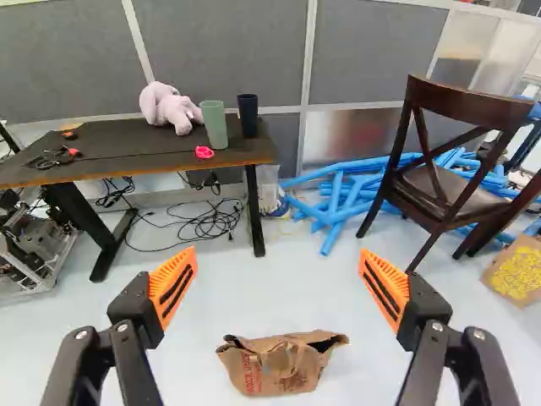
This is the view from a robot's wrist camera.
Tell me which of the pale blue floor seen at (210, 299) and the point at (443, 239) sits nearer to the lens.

The nearer one is the pale blue floor seen at (210, 299).

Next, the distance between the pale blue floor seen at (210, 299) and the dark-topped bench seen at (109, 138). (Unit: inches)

Approximately 35.4 inches.

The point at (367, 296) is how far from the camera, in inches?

I'd say 40.5 inches.

